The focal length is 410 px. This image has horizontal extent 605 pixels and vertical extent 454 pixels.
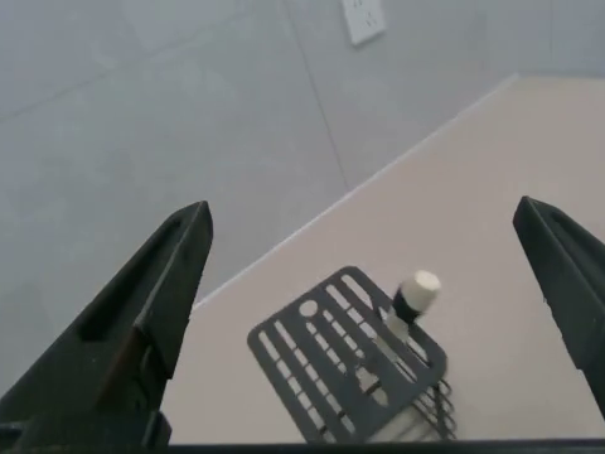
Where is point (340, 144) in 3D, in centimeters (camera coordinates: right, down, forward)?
(8.1, -17.1, 85.0)

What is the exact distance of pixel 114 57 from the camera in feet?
1.931

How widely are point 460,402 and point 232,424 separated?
0.969 feet

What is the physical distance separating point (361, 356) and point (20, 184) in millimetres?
524

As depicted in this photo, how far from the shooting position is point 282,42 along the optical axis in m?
0.714

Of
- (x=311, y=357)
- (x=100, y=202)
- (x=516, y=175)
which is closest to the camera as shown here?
(x=311, y=357)

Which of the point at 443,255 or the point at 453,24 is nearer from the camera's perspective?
the point at 443,255

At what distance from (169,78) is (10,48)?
190 millimetres

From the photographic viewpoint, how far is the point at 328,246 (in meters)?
0.814

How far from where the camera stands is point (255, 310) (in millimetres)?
725

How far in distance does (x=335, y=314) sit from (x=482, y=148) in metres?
0.736

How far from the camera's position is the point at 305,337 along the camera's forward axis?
1.096 ft

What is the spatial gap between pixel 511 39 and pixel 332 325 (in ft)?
3.597

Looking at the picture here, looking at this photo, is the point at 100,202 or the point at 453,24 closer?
the point at 100,202

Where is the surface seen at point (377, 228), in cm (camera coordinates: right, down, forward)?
(15.1, 0.4, 81.0)

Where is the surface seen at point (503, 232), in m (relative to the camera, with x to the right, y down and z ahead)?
(0.357, 0.010, 0.698)

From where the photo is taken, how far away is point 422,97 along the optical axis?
37.33 inches

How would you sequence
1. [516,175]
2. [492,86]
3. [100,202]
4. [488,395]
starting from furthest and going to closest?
[492,86]
[516,175]
[100,202]
[488,395]

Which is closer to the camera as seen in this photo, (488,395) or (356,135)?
(488,395)

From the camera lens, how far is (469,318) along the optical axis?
22.42 inches

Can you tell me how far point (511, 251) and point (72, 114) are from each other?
0.692 m

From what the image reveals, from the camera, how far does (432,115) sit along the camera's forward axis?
990 mm

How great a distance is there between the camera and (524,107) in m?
0.999
